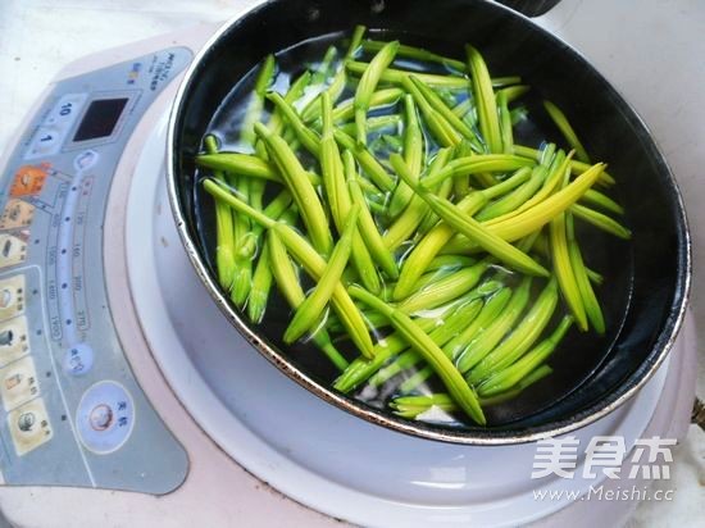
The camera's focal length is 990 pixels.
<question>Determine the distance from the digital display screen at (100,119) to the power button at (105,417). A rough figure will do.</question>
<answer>174 mm</answer>
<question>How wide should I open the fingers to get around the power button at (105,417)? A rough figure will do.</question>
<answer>35 mm</answer>
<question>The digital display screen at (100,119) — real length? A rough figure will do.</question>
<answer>37 mm</answer>
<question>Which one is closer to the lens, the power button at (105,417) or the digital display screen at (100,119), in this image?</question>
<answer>the power button</answer>
